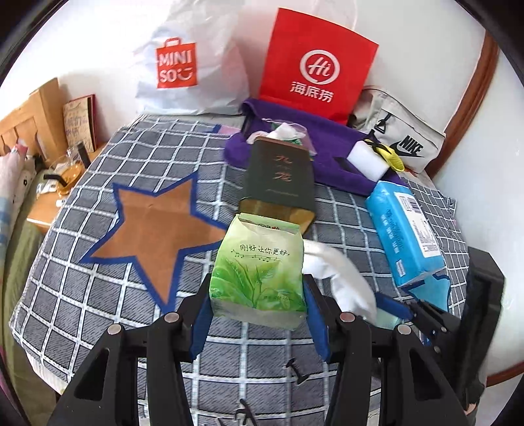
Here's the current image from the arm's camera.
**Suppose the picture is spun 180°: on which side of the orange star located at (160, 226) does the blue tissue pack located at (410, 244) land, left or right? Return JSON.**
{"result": "left"}

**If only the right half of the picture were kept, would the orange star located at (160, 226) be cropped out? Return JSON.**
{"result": "yes"}

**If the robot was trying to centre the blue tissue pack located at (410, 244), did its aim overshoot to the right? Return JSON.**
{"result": "no"}

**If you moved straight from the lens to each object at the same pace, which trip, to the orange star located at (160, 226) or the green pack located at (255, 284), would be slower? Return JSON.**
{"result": "the orange star"}

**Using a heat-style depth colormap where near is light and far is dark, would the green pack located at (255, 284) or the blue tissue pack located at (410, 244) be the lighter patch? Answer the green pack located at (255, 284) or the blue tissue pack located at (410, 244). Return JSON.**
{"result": "the green pack"}

